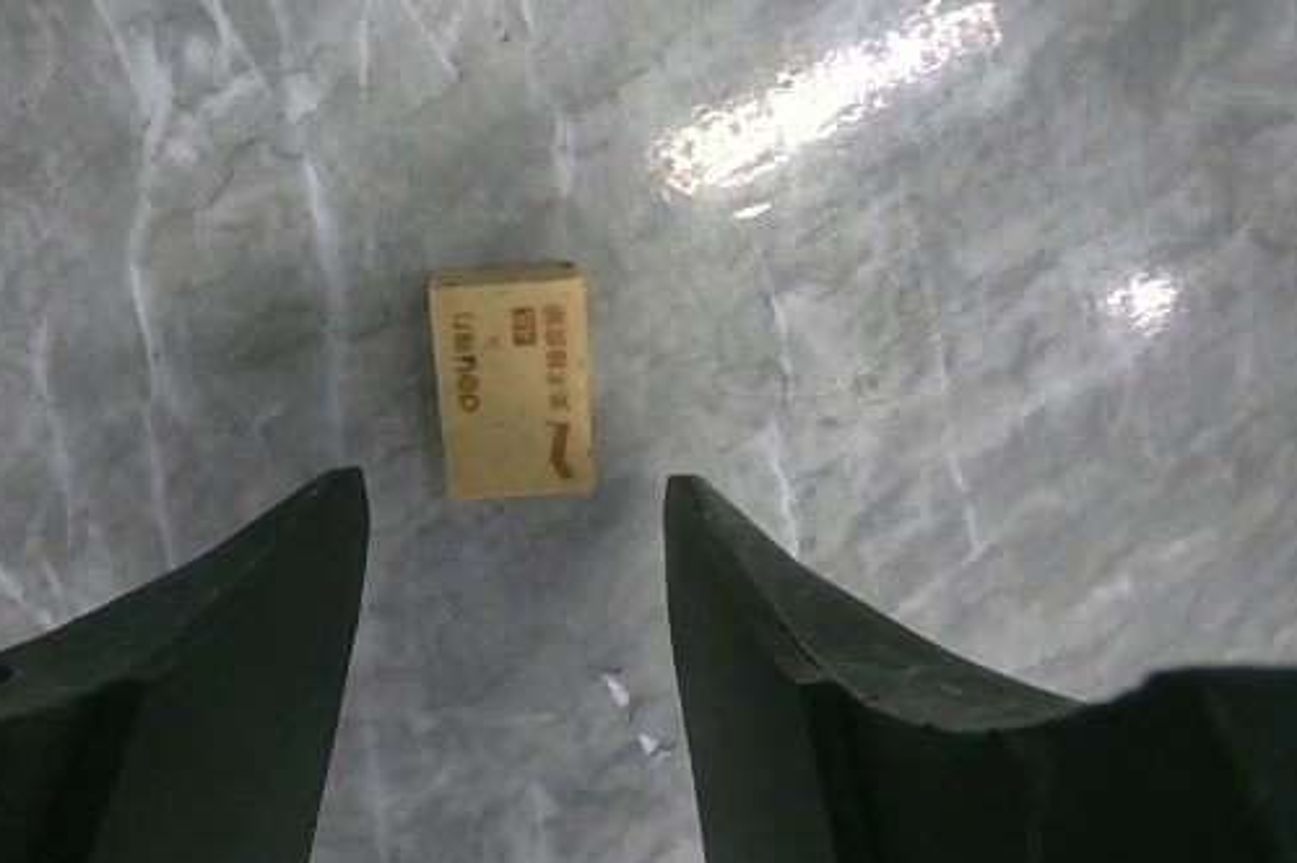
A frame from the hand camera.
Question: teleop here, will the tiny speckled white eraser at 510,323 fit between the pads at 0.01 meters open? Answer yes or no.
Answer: No.

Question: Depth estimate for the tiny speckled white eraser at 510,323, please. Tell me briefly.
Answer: The camera is separated from the tiny speckled white eraser at 510,323 by 14.3 centimeters.

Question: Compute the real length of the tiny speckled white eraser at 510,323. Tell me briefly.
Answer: In real life, the tiny speckled white eraser at 510,323 is about 3.4 centimeters long.

